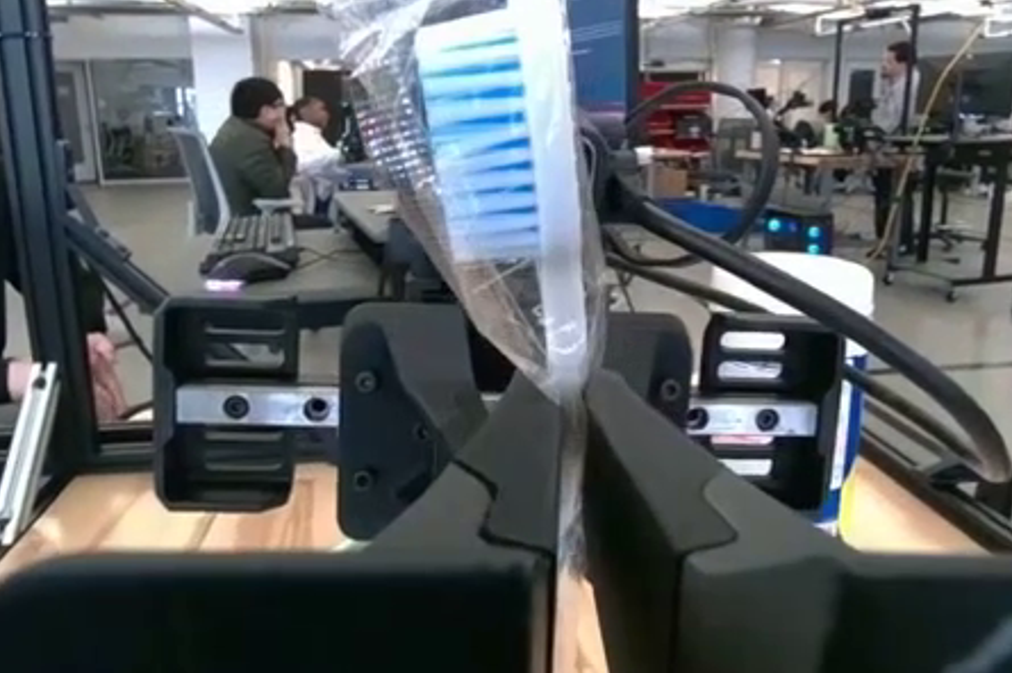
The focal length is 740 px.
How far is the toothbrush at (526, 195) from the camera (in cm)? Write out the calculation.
Real size: about 1.9 cm
Endpoints: (439, 206), (581, 189)
Size in the image = sqrt((581 - 439)^2 + (206 - 189)^2) = 143 px
Depth = focal length * real size / size in the image = 740 * 1.9 / 143 = 9.8 cm
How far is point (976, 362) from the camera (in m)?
3.438
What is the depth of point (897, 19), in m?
5.172
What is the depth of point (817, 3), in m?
5.251
